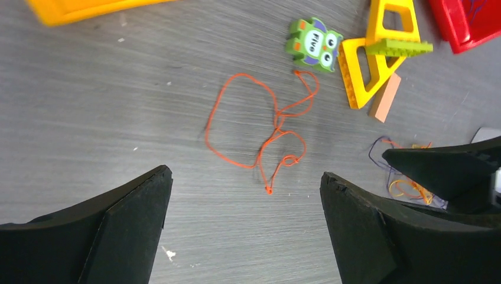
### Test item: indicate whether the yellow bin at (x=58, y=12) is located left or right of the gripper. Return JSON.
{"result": "left"}

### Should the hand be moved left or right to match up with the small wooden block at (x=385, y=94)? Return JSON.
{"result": "right"}

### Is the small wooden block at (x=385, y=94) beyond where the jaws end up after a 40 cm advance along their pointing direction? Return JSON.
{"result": false}

